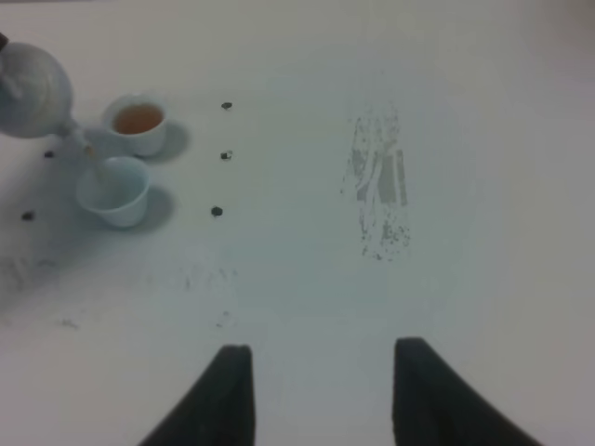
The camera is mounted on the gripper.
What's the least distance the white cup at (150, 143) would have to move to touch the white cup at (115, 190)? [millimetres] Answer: approx. 27 mm
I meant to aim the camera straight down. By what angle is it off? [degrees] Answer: approx. 39 deg
